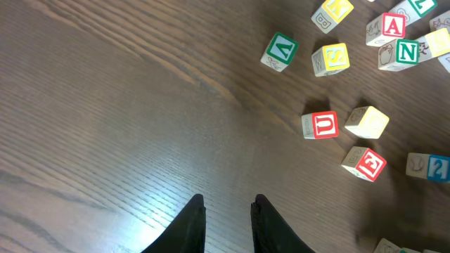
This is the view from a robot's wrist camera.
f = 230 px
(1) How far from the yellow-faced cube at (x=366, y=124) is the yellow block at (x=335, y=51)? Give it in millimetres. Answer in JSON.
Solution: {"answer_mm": 93}
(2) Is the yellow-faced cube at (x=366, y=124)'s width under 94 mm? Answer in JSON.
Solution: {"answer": true}
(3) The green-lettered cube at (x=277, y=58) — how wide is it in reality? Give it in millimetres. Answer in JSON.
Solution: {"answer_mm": 31}
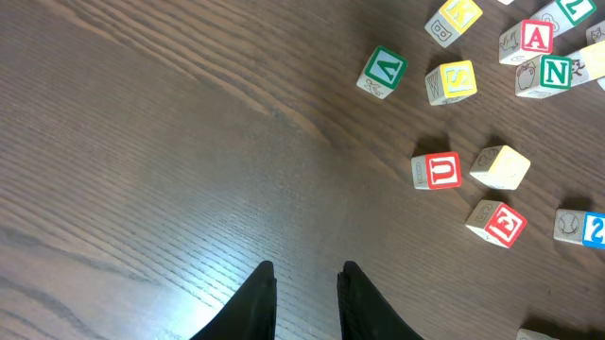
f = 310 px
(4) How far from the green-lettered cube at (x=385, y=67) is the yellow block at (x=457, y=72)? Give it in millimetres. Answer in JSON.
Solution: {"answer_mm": 64}
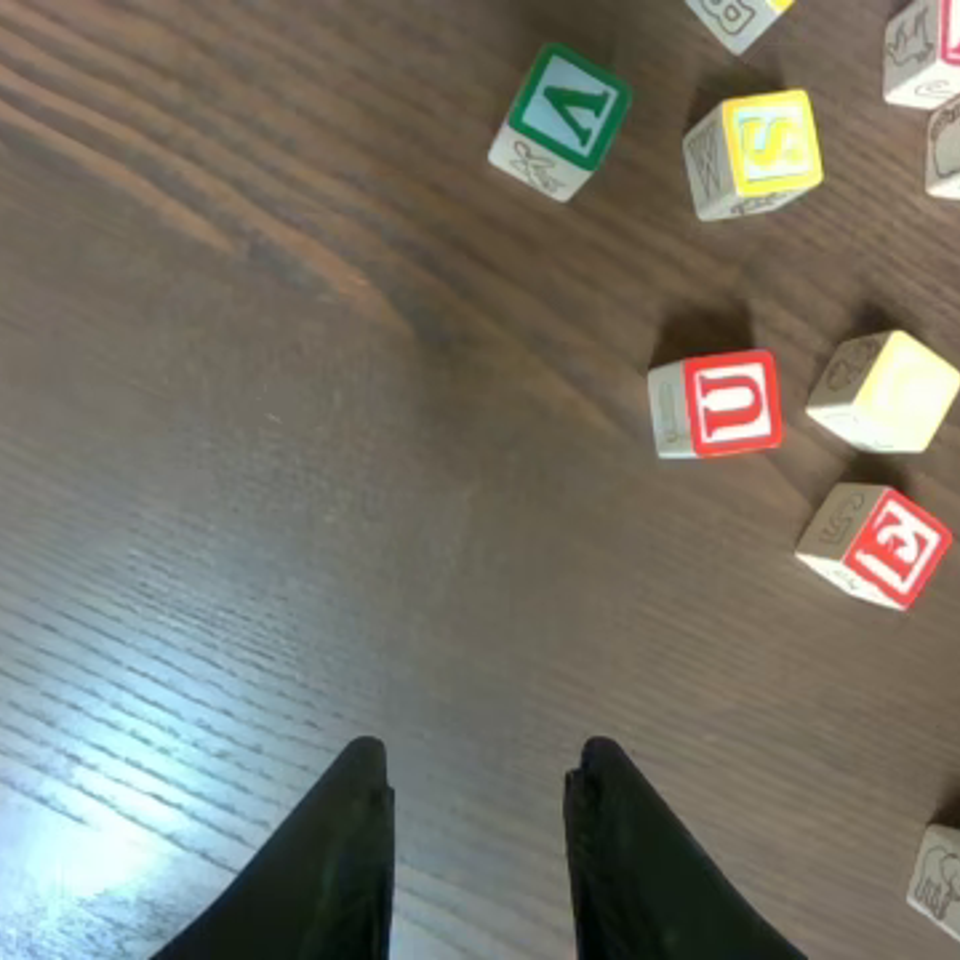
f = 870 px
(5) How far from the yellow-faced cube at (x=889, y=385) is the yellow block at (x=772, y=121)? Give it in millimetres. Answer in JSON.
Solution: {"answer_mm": 90}
